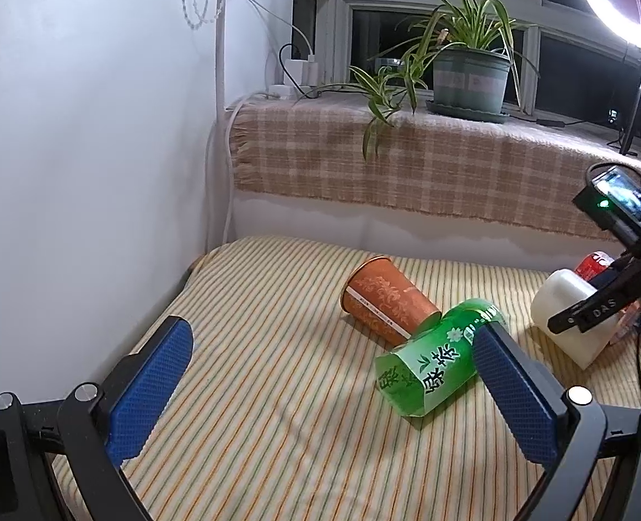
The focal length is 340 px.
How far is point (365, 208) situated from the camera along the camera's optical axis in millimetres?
486

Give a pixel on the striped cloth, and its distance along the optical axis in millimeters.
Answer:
(273, 429), 240 millimeters

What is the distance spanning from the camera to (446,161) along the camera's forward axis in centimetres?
41.7

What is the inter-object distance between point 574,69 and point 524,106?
26.8 cm

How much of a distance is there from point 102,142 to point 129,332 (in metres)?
0.225

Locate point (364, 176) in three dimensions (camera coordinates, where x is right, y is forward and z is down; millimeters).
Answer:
(61, 458, -116)

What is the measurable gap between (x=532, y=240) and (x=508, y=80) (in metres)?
0.831

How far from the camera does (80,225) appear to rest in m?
0.271

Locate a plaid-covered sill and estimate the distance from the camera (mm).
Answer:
(438,164), 422 mm

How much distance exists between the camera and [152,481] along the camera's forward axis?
0.186 m

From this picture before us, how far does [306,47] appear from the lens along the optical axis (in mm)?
949

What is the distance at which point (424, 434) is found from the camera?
0.773 ft

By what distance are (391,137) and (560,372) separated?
0.354 meters

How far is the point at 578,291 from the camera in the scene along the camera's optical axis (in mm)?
277

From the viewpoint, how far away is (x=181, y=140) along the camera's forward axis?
0.401 m

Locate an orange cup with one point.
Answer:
(386, 299)

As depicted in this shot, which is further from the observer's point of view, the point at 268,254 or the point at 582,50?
the point at 582,50

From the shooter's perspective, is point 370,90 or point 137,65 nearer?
point 137,65

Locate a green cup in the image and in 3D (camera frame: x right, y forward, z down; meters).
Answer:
(430, 365), at (0.079, 0.231, 0.078)

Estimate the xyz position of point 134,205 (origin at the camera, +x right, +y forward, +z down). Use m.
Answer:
(-0.214, 0.345, -0.058)

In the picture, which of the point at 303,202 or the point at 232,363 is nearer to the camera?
the point at 232,363
